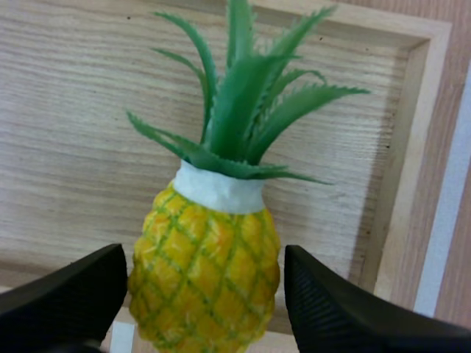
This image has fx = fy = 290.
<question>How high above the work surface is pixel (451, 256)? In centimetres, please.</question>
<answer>0.0 cm</answer>
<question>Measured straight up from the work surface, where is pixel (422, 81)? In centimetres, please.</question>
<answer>2.3 cm</answer>
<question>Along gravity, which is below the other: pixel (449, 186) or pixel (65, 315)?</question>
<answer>Pixel (449, 186)</answer>
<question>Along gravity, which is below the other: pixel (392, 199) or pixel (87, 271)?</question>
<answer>Pixel (392, 199)</answer>
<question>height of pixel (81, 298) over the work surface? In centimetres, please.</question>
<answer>7.1 cm</answer>
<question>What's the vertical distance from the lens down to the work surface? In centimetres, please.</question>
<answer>15.1 cm</answer>
